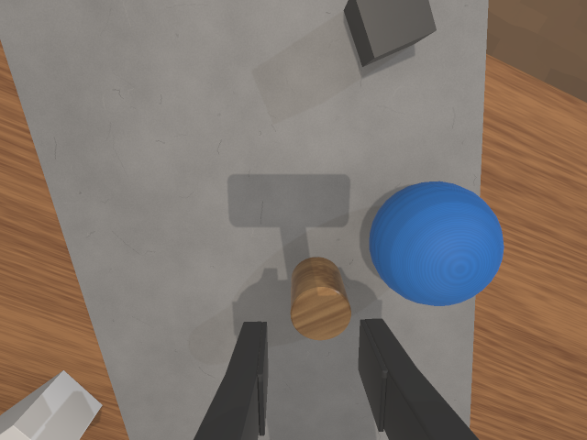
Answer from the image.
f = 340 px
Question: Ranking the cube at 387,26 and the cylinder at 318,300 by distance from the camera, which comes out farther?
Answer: the cylinder

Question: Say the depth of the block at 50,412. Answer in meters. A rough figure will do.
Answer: 0.23 m

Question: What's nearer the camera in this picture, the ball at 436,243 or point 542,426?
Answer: the ball at 436,243

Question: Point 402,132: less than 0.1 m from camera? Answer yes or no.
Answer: no

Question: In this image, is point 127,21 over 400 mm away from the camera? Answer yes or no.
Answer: no

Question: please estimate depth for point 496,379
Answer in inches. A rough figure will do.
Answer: 10 in

